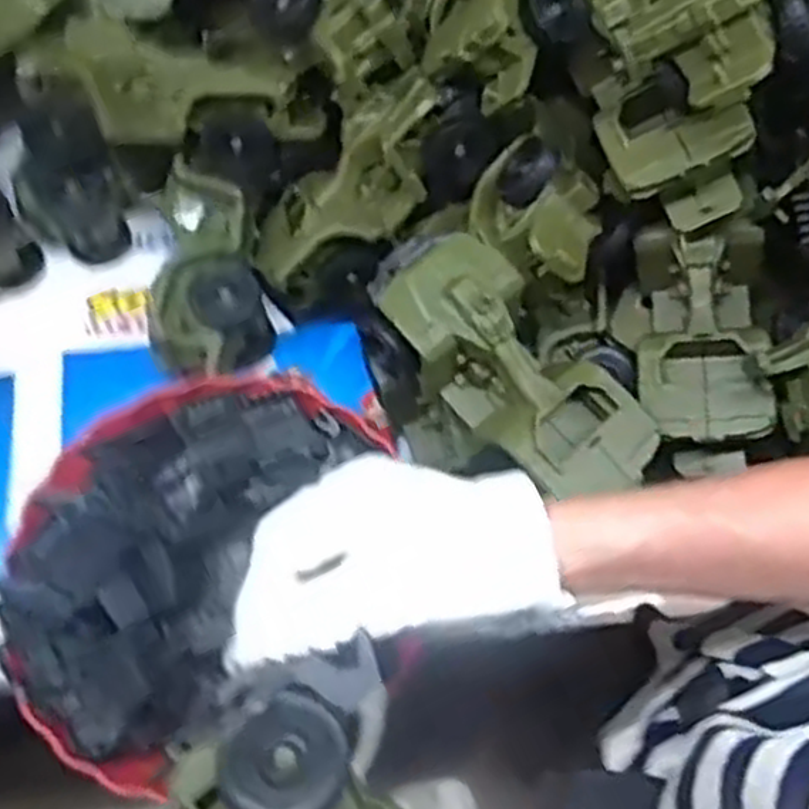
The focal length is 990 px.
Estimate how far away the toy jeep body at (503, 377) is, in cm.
56.6
